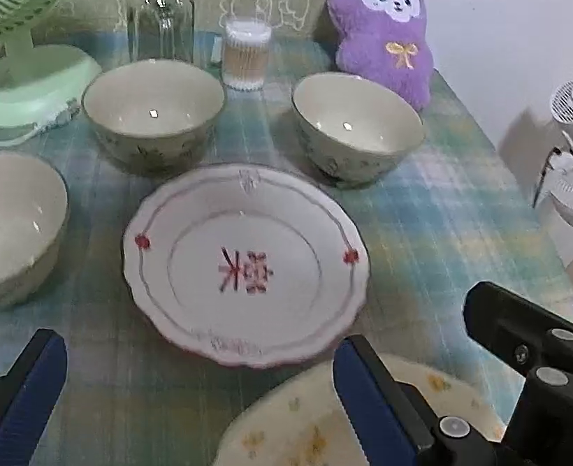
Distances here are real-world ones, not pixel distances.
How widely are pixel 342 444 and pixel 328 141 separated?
8.86 inches

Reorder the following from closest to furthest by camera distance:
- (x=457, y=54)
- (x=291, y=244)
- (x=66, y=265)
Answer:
(x=66, y=265)
(x=291, y=244)
(x=457, y=54)

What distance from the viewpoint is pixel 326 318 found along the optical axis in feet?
0.939

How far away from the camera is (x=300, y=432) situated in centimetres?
21.9

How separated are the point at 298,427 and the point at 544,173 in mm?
694

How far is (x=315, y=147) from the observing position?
36.0cm

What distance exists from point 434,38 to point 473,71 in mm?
113

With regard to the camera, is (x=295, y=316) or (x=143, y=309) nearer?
(x=143, y=309)

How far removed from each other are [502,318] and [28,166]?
30.2 centimetres

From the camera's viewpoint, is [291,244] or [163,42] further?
[163,42]

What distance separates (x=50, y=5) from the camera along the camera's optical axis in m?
0.309

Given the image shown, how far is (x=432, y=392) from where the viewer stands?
0.802 feet

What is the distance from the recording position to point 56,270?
11.51 inches

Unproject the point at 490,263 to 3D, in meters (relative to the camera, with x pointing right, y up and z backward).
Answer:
(0.200, -0.030, -0.384)

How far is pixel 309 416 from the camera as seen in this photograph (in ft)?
0.731

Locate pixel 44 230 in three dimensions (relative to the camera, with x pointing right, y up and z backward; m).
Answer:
(-0.173, 0.001, -0.274)

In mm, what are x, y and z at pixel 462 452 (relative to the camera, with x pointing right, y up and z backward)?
(36, -42, -71)

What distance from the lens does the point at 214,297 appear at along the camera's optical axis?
0.299 metres

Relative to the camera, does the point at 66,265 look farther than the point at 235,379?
Yes

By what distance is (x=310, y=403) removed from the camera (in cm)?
22.8

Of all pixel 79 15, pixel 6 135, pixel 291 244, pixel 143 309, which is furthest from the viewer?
pixel 79 15

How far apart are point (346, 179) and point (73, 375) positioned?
27.5 centimetres

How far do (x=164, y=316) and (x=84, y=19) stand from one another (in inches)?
18.46
